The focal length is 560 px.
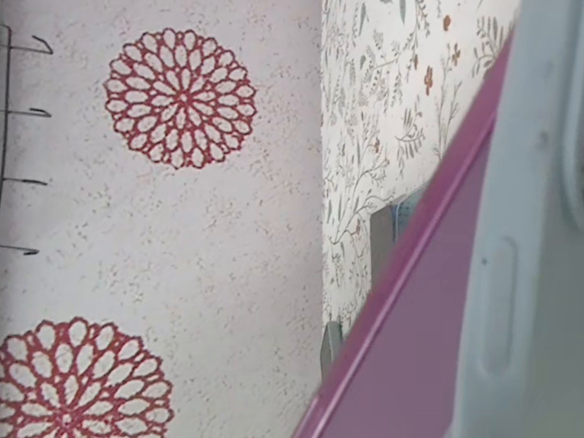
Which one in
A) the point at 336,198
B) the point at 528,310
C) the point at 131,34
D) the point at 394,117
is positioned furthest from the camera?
the point at 131,34

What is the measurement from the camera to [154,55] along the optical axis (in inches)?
31.83

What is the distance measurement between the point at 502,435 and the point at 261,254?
0.725 meters

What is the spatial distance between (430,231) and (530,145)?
26 millimetres

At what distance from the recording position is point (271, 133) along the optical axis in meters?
0.814

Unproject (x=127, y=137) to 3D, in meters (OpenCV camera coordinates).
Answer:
(-0.181, -0.092, 0.794)

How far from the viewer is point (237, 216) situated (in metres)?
0.796

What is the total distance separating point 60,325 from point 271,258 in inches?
9.22

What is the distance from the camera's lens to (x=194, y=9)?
821mm

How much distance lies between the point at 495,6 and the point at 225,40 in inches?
23.54

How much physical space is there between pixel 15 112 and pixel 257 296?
1.070 feet

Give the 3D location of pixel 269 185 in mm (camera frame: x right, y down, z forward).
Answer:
(-20, -41, 805)

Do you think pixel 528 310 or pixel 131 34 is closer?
pixel 528 310

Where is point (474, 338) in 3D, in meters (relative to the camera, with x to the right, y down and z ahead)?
(0.024, 0.015, 0.072)

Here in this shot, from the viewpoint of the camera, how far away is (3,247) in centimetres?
76.5

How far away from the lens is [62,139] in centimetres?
78.5

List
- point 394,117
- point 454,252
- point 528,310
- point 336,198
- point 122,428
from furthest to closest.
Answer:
1. point 122,428
2. point 336,198
3. point 394,117
4. point 454,252
5. point 528,310

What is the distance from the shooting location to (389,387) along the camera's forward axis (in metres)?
0.108

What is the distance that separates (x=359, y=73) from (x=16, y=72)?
16.81 inches

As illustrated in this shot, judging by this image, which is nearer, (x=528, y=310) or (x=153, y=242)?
(x=528, y=310)

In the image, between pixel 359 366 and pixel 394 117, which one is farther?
pixel 394 117

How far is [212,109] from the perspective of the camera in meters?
0.809

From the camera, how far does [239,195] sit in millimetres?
800
